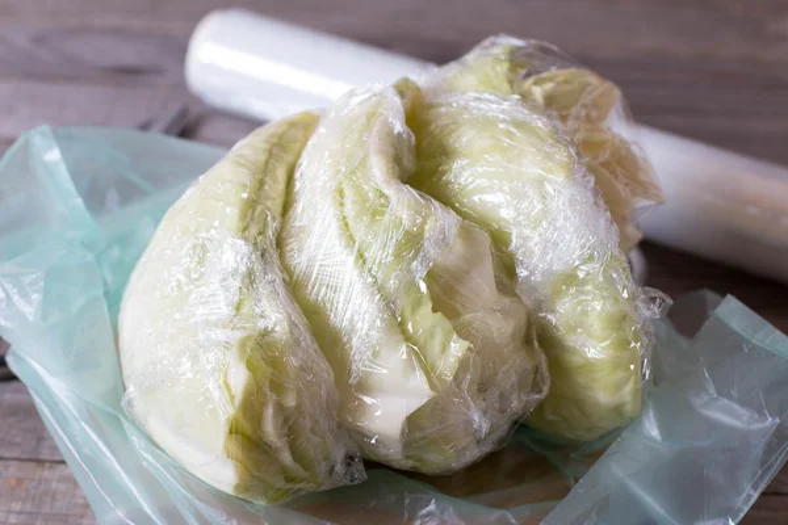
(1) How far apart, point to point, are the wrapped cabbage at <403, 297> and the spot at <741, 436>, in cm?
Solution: About 16.2 cm.
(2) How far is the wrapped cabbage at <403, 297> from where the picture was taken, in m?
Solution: About 0.463 m.
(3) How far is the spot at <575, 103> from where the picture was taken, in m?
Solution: About 0.563 m.
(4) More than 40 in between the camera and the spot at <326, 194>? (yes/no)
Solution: No.
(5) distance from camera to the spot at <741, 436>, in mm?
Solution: About 505 mm.
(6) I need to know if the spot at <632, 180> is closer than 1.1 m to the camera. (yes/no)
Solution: Yes.
